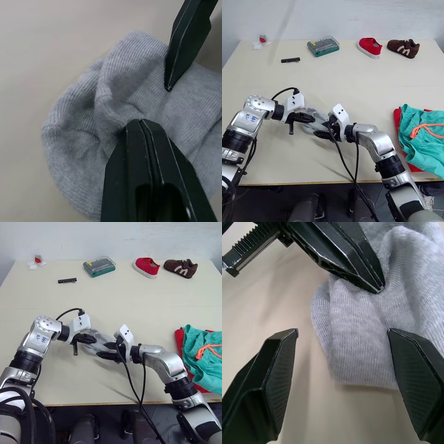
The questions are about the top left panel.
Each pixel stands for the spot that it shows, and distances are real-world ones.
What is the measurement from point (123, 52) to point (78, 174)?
0.219 feet

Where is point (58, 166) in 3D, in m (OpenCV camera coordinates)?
(-0.022, 0.024, 0.079)

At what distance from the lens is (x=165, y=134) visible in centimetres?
7.2

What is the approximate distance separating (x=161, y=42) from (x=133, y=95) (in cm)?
3.9

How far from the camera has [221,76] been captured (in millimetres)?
108

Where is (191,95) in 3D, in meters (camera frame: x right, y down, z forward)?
(0.045, -0.008, 0.101)

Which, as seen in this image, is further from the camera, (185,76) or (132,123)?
(185,76)

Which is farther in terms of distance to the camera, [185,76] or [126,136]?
[185,76]

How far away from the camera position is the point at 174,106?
100mm

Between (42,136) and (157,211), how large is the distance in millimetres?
59

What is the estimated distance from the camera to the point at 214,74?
10.9cm

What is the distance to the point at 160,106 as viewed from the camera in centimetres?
10.4

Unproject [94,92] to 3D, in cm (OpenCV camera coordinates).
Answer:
(-0.9, -1.0, 10.0)

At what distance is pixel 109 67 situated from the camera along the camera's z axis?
0.098 meters

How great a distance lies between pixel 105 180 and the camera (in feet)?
0.204

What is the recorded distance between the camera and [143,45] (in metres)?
0.107

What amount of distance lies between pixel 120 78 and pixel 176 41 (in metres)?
0.041

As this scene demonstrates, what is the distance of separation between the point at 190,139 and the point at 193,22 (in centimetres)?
6.7

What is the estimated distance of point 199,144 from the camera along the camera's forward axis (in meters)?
0.091

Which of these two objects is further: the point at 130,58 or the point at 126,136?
the point at 130,58
